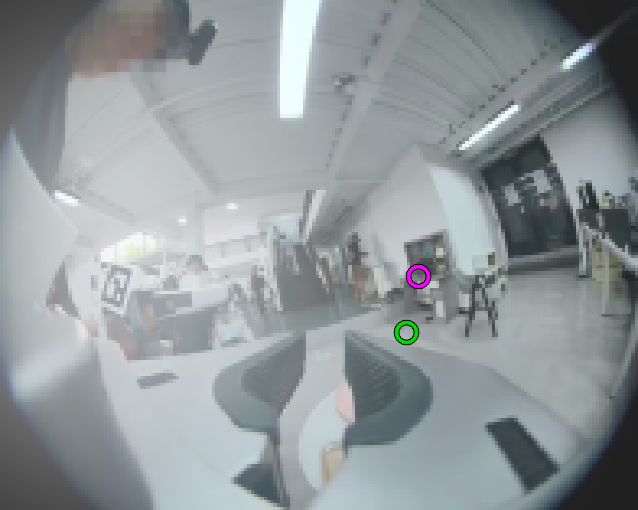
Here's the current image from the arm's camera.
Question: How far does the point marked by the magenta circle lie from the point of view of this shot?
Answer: around 2.29 meters

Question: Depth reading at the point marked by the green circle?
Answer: around 2.05 meters

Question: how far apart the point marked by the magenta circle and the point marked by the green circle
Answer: around 0.93 meters

